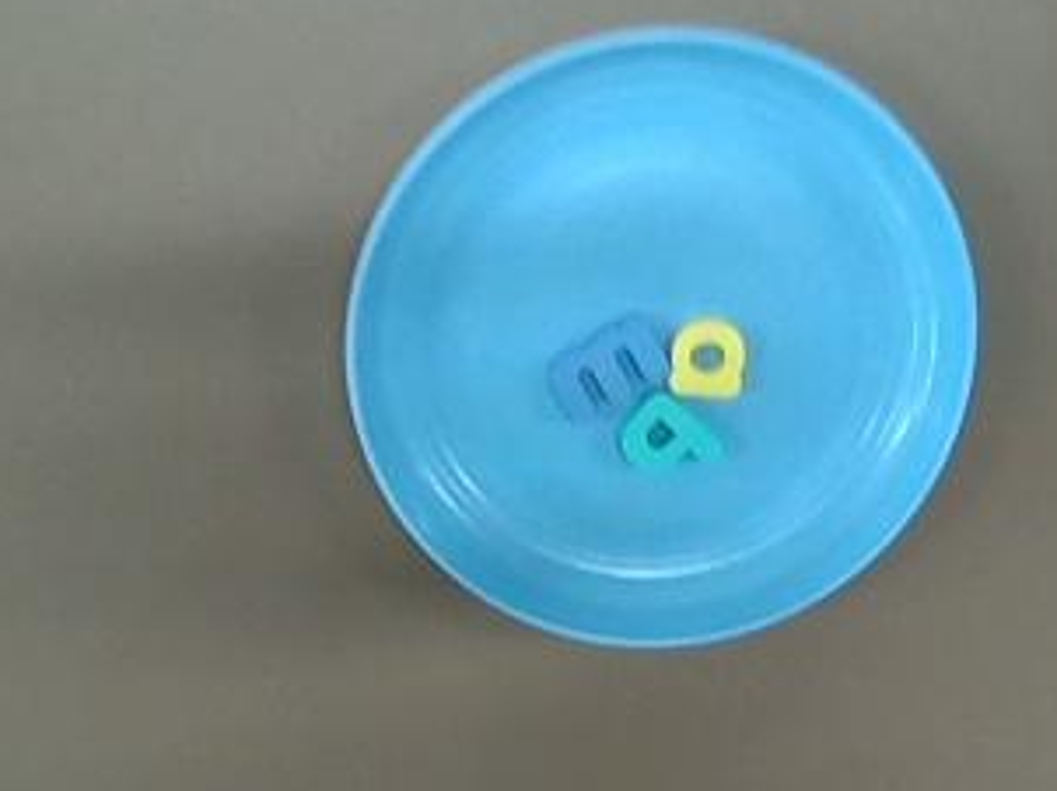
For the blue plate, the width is 19.6 cm.
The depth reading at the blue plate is 42.2 cm.
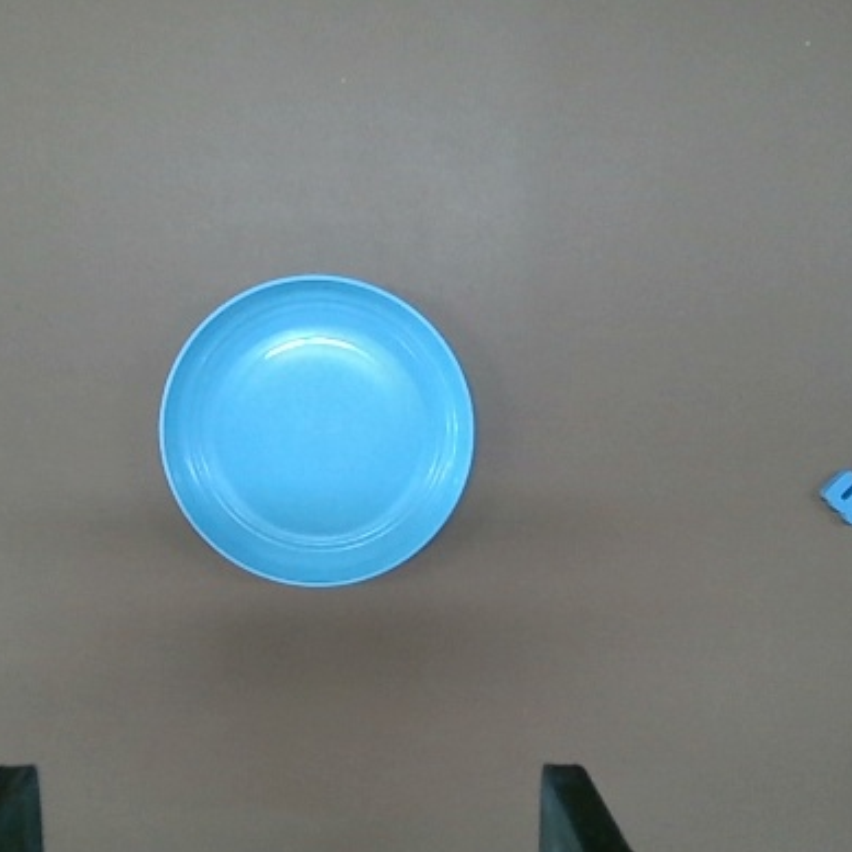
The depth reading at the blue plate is 54.9 cm.
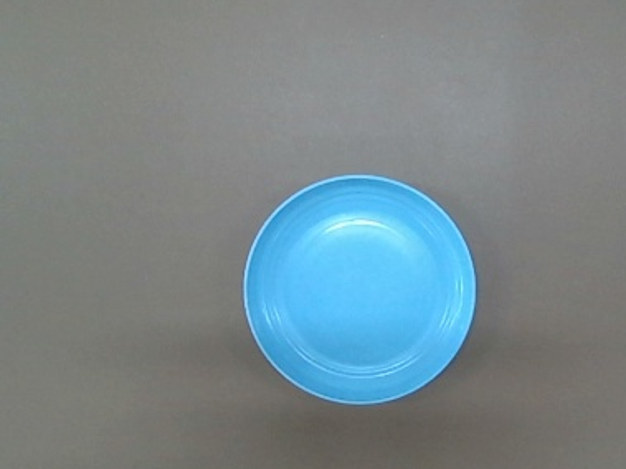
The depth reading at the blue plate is 56.2 cm.
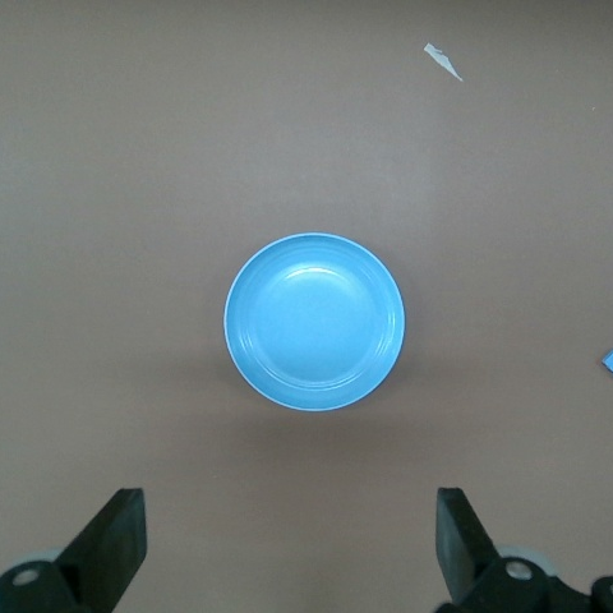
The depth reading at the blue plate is 55.9 cm.
